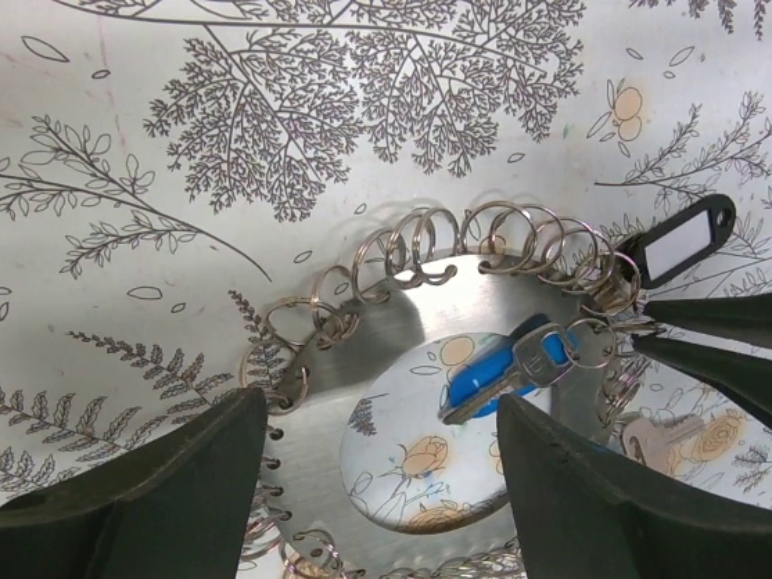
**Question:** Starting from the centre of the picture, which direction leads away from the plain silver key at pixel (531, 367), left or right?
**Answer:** left

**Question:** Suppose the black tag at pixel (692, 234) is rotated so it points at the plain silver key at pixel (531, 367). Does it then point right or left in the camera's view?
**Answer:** left

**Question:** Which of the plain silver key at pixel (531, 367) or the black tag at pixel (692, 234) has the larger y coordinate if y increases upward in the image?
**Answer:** the black tag

